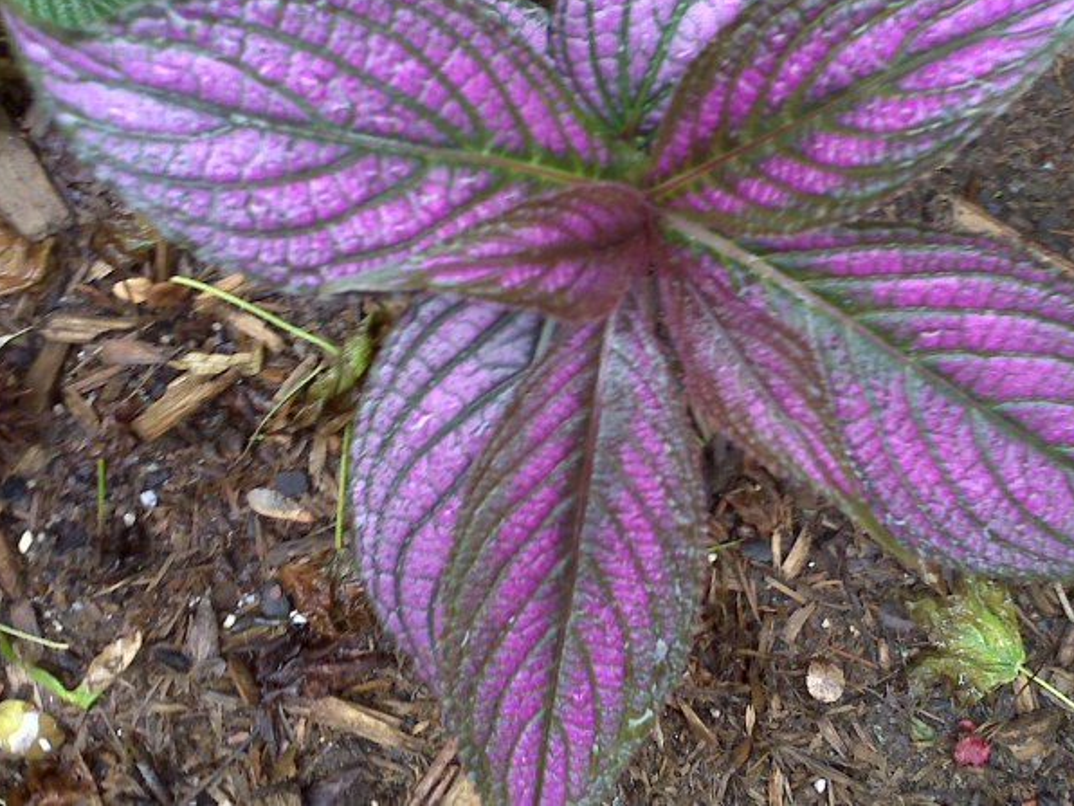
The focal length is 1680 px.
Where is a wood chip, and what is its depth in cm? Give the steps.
Location: (355, 722)
Endpoints: (285, 702), (422, 743)
Size in the image = √((422 - 285)² + (743 - 702)²) = 143 px
True size ≈ 3.6 cm
Distance from the camera = focal length · true size / size in the image = 1680 · 3.6 / 143 = 42.3 cm
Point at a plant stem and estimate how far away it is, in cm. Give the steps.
Location: (258, 314)
Endpoints: (173, 276), (339, 352)
Size in the image = √((339 - 173)² + (352 - 276)²) = 183 px
True size ≈ 4.7 cm
Distance from the camera = focal length · true size / size in the image = 1680 · 4.7 / 183 = 43.1 cm
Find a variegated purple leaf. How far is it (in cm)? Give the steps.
Location: (314, 119)
Endpoints: (38, 87), (606, 152)
Size in the image = √((606 - 38)² + (152 - 87)²) = 572 px
True size ≈ 10.4 cm
Distance from the camera = focal length · true size / size in the image = 1680 · 10.4 / 572 = 30.5 cm
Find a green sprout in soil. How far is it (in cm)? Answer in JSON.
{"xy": [993, 655], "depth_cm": 42.5}
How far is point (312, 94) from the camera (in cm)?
30.3
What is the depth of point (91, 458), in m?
0.434
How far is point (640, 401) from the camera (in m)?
0.327
